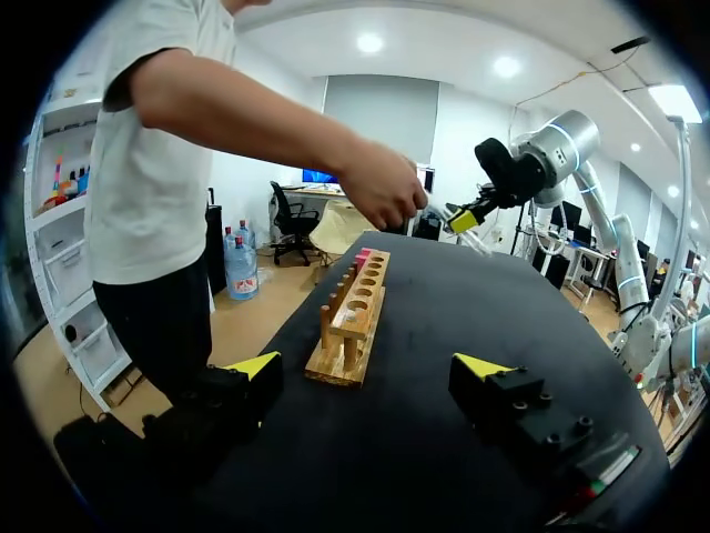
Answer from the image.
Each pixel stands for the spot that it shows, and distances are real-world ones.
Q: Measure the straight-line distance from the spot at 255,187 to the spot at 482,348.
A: 2.687 m.
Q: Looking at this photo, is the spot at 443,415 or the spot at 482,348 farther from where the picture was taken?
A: The spot at 482,348.
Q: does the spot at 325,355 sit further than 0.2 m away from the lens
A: Yes.
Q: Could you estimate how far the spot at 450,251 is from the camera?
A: 0.807 m.
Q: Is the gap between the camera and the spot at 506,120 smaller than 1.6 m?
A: No.
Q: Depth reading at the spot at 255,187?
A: 2.325 m.
